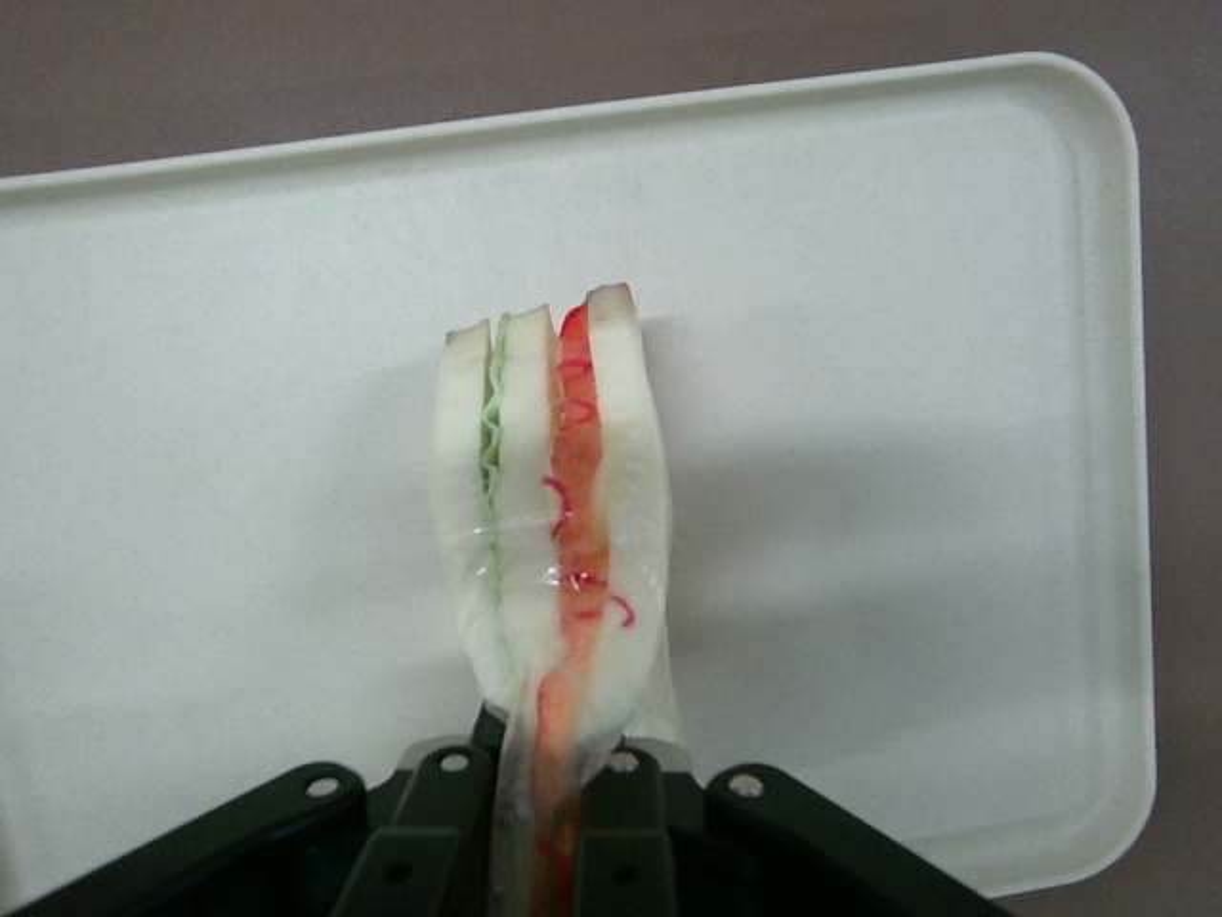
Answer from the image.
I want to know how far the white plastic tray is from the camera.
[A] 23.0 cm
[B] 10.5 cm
A
